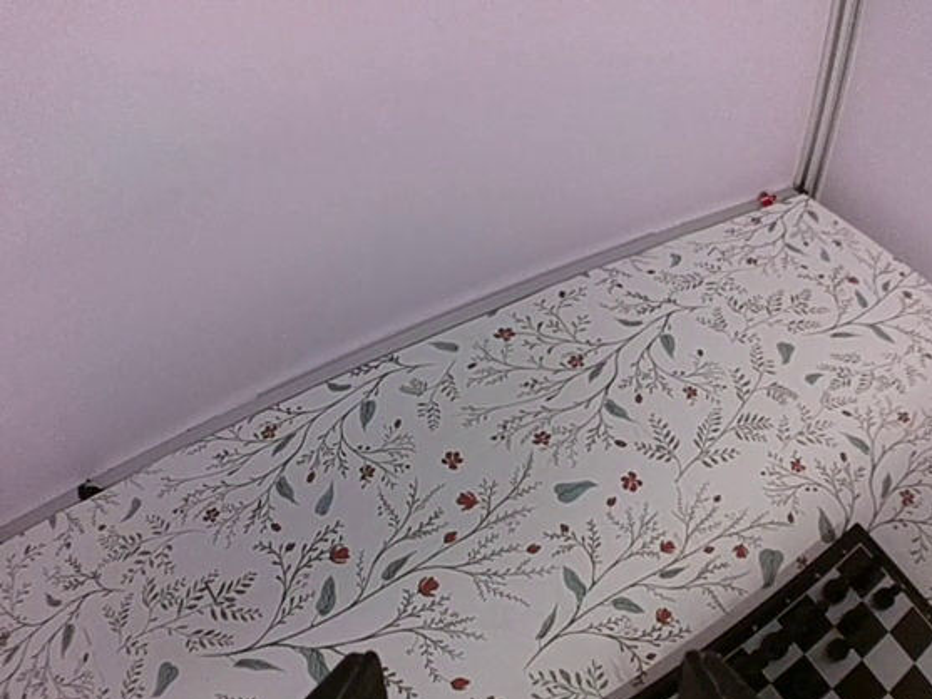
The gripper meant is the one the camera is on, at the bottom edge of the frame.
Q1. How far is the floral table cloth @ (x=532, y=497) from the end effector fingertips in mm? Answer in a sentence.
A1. It measures 333 mm.

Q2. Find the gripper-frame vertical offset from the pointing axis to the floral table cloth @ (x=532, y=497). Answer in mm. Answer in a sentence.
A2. Go 167 mm down.

